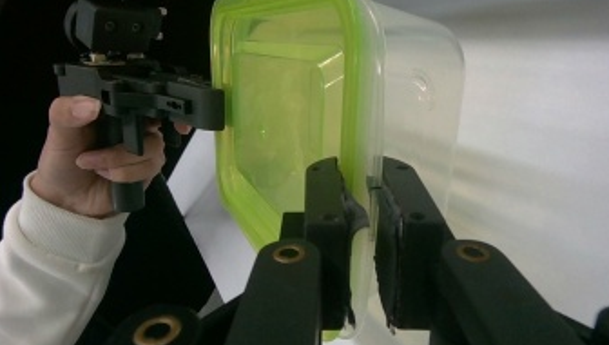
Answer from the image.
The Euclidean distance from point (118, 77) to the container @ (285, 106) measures 13.0 cm.
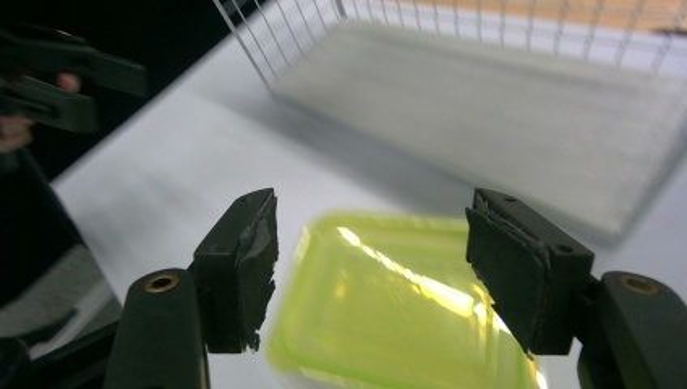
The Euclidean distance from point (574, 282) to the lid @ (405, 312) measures 15.6 cm.
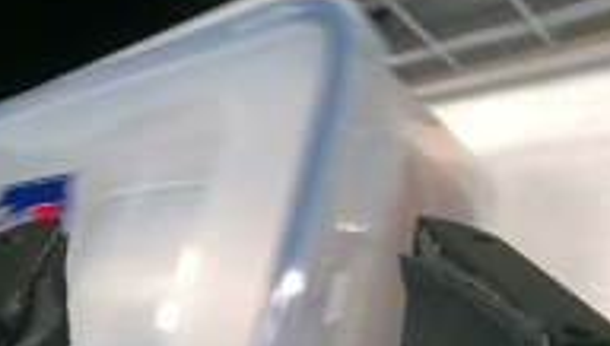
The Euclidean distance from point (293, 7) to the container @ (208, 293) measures 6.1 cm.
